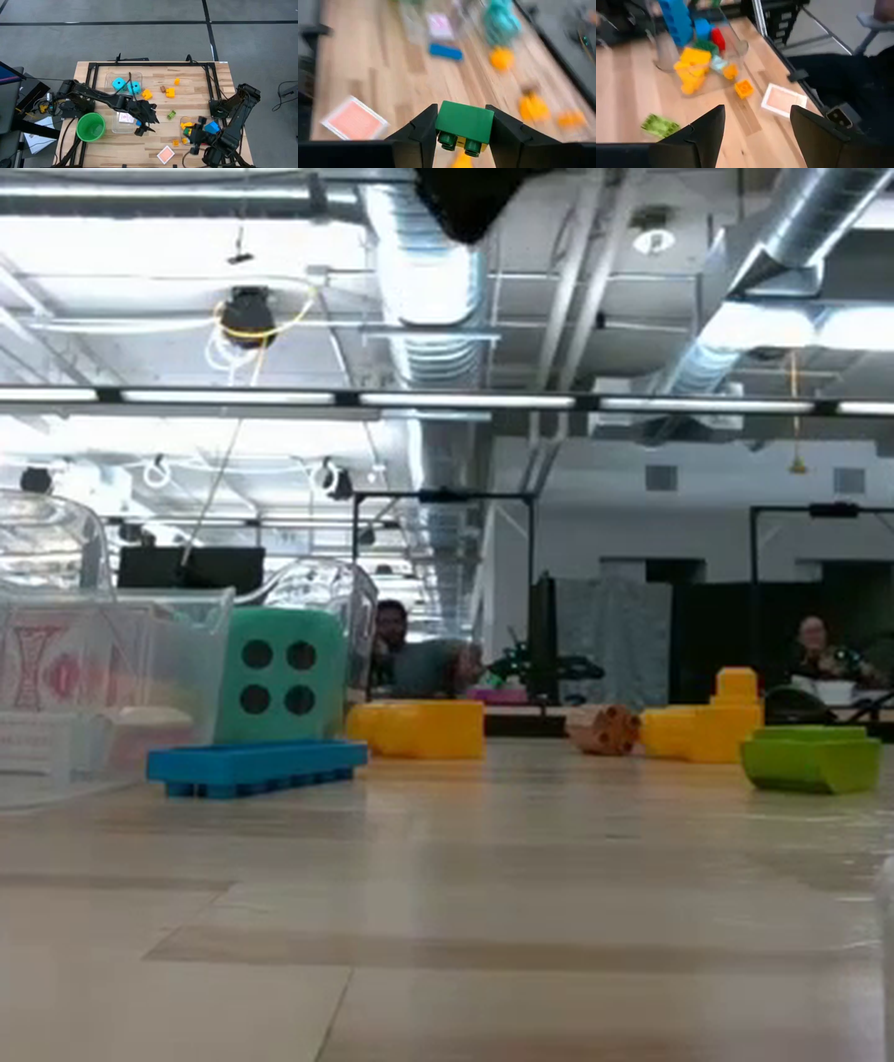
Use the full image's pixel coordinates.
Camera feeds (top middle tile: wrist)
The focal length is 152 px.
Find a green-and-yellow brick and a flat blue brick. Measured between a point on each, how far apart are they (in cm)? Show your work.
Green-and-yellow brick: pixel (464, 126), depth ≈ 8.8 cm
Flat blue brick: pixel (444, 51), depth ≈ 42.7 cm
Difference across the image ≈ 11.8 cm
Depth difference = 42.7 - 8.8 = 33.9 cm
Distance = √(difference across the image² + depth difference²) = √(11.8² + 33.9²) = 35.9 cm
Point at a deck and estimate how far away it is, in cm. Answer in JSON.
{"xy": [355, 118], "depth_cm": 27.8}
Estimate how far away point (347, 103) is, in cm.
28.6
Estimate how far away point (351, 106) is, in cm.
28.6
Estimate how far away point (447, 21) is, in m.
0.479
